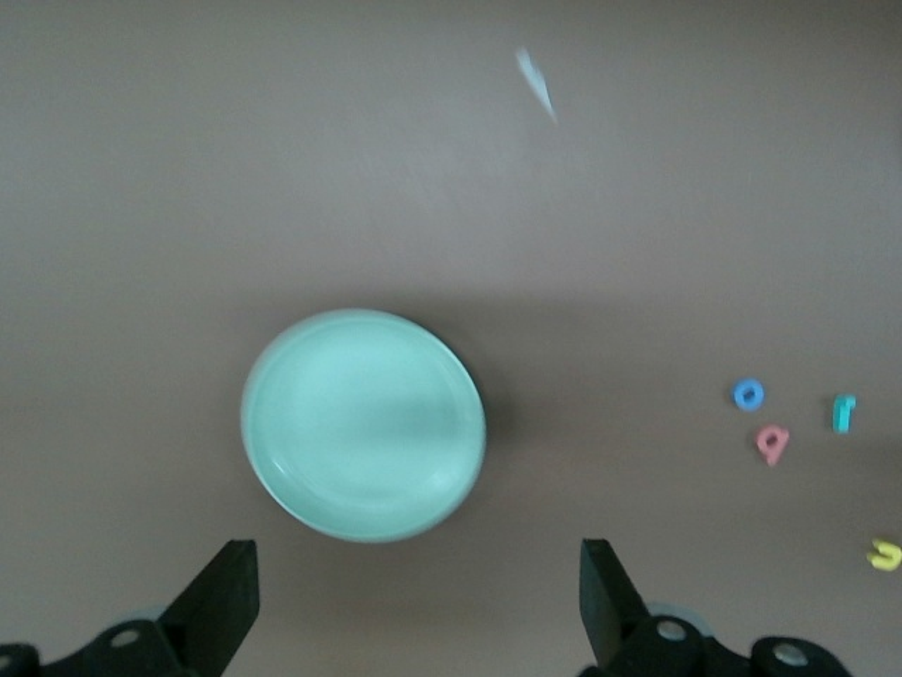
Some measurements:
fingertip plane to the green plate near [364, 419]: 12 inches
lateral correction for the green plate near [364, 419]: left
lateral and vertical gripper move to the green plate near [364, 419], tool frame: 3 inches to the left / 1 inch down
